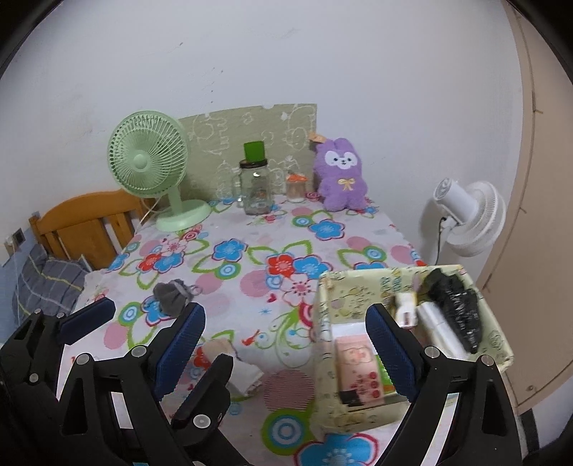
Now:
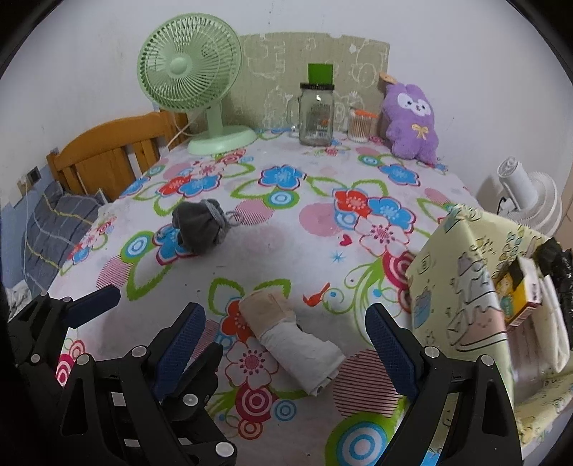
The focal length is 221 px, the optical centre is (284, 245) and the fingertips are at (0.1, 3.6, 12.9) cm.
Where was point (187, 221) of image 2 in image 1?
[163, 296]
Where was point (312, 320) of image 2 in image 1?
[247, 354]
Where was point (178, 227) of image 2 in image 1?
[158, 300]
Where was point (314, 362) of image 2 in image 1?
[244, 377]
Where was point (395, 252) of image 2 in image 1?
[310, 301]
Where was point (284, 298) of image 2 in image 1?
[229, 342]
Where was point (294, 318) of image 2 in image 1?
[235, 353]
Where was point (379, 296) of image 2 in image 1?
[293, 335]
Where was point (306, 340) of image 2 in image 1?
[240, 365]
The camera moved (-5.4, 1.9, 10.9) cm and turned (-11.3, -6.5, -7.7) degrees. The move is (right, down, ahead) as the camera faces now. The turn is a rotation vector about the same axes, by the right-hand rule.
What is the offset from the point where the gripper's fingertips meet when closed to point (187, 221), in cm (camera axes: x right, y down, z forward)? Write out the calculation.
Match in image 1: (163, 296)
Lens distortion: too large to triangulate
Depth ≈ 20.8 cm
Right of the camera ≈ -9.9 cm
Down from the camera ≈ -2.4 cm
Offset = (right, down, depth) − fingertips = (-9.9, -2.4, 20.8) − (0.1, 3.6, 12.9) = (-10.0, -6.0, 7.9) cm
If I closed now, would that point be between the fingertips? no
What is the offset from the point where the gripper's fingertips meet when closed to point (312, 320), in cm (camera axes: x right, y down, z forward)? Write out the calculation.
Match in image 1: (247, 354)
Lens distortion: too large to triangulate
Depth ≈ 17.3 cm
Right of the camera ≈ 2.2 cm
Down from the camera ≈ 6.1 cm
Offset = (right, down, depth) − fingertips = (2.2, 6.1, 17.3) − (0.1, 3.6, 12.9) = (2.1, 2.5, 4.4) cm
If I closed now, would that point be between the fingertips? no
